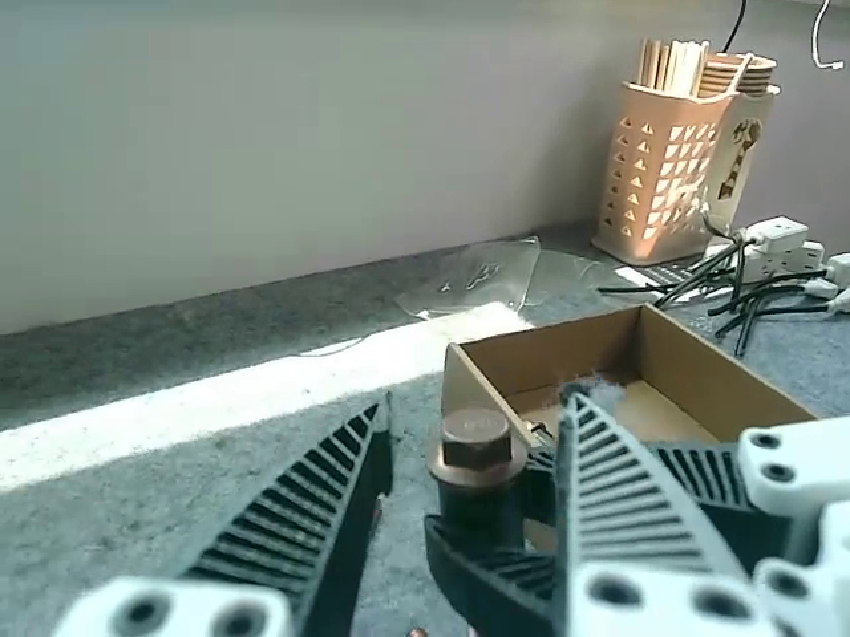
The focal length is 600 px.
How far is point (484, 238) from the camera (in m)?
0.619
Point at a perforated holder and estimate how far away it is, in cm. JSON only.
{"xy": [666, 133], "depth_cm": 52.6}
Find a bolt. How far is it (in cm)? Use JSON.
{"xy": [476, 434], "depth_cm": 12.6}
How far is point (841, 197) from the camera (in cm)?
94.5
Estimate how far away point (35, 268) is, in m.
0.413
